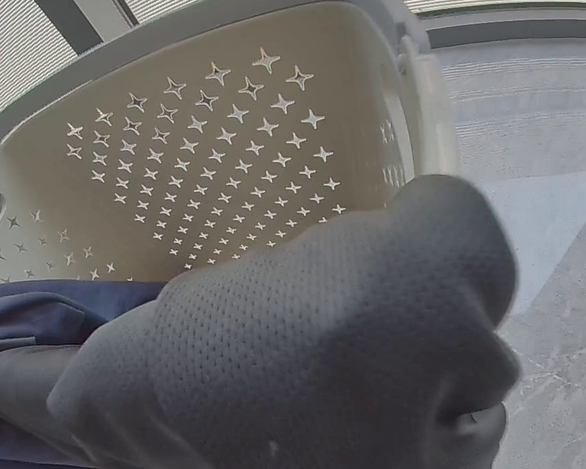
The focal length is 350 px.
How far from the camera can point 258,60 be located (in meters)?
0.261

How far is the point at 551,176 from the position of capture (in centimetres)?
47.7

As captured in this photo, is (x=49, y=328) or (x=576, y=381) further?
(x=576, y=381)

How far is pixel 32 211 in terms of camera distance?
32.4 centimetres

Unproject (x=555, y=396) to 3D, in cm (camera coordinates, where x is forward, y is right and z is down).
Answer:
(31.2, 30.0, 16.5)

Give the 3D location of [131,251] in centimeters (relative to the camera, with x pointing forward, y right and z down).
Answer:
(44.0, -21.3, 1.7)

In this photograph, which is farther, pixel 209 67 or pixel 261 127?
pixel 261 127

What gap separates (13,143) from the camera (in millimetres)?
296

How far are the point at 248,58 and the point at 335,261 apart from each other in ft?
0.797

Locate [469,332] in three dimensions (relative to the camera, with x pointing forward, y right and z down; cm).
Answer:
(5.5, 3.0, 1.6)

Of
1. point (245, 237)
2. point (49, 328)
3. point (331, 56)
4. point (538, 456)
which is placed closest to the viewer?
point (49, 328)

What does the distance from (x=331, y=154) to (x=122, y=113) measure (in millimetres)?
194

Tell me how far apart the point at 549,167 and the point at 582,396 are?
13.58 inches

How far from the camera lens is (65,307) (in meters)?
0.230

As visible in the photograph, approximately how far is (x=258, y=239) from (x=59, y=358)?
332mm

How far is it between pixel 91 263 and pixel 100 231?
4.0cm

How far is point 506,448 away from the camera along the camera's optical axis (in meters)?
0.297

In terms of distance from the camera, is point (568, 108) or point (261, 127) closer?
point (261, 127)

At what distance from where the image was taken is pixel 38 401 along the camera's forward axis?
0.123 m

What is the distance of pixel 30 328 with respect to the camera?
188 mm

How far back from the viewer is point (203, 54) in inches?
10.19

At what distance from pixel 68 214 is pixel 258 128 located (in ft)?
0.778

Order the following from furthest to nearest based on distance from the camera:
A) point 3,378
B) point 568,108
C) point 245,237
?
point 568,108
point 245,237
point 3,378
